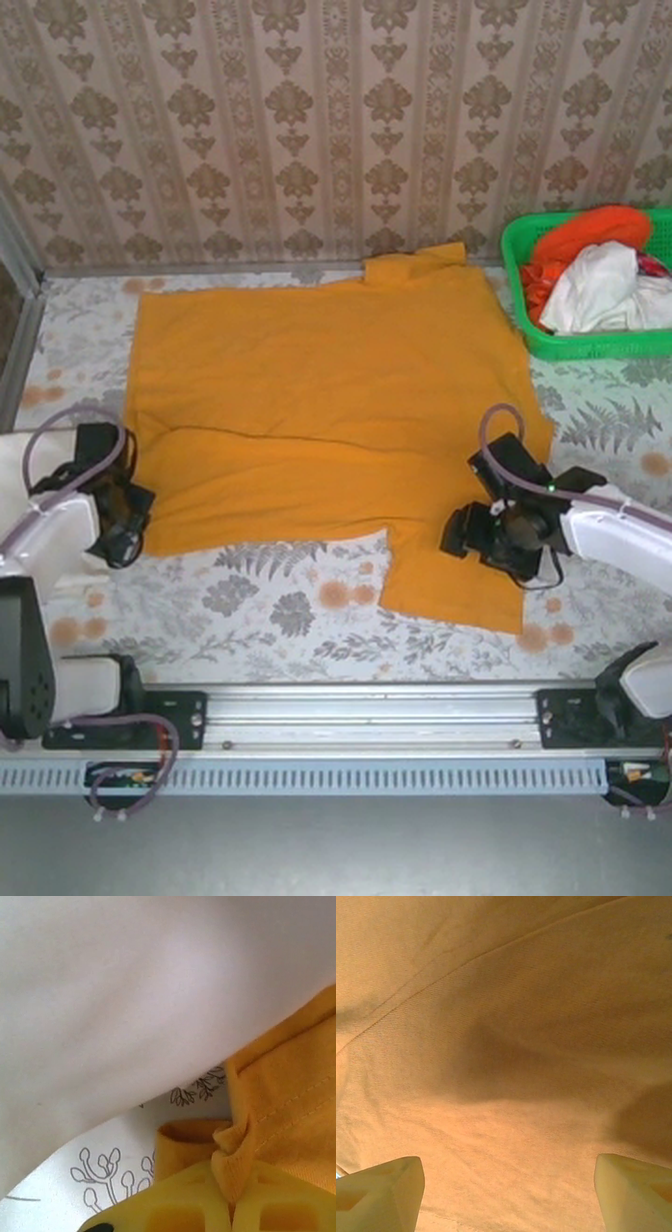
The distance between the lens and the orange hem @ [240, 1141] is eight centimetres.
Between pixel [309, 1171] and pixel [96, 975], the nearer to the camera turns out to be pixel [96, 975].
From the lens, pixel [221, 1158] is about eight centimetres away.
